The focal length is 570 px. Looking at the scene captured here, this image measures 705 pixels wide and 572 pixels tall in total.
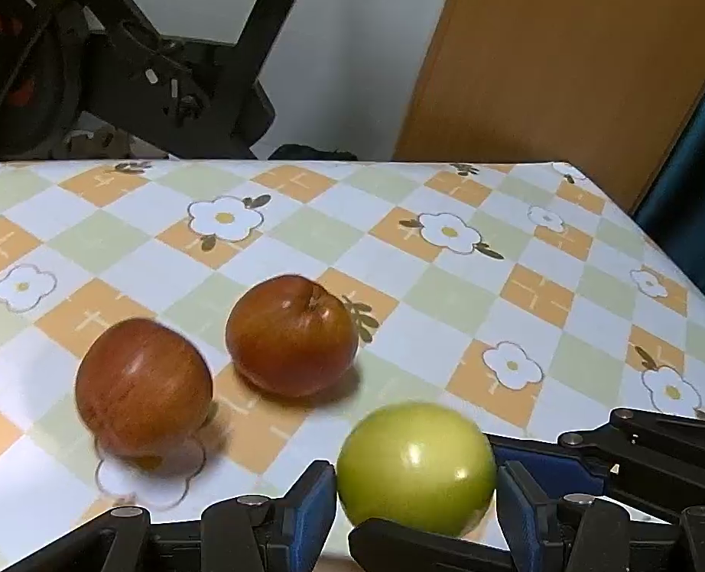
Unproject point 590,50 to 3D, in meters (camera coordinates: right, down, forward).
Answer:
(0.245, -0.259, 0.538)

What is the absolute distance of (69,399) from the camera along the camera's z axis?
261mm

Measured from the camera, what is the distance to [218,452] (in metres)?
0.261

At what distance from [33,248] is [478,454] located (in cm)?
31.9

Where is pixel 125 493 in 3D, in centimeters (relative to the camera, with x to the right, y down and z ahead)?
(-10.5, 9.1, 23.3)

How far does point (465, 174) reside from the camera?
53.6 cm

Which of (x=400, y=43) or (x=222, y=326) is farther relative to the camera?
(x=400, y=43)

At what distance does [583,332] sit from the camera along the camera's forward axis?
1.288 feet

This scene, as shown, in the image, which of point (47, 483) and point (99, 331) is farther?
point (99, 331)

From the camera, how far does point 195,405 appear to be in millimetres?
231

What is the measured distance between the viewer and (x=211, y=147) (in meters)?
1.020

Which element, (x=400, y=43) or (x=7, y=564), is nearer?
(x=7, y=564)

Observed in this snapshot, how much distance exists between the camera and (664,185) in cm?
61.2

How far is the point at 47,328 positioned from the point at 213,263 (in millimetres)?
115

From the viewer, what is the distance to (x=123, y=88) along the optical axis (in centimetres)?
99.5

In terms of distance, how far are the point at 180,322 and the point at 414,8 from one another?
3.125 feet

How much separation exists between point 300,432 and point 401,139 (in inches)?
17.63

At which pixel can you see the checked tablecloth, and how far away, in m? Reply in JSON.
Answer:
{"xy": [4, 251], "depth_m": 0.325}
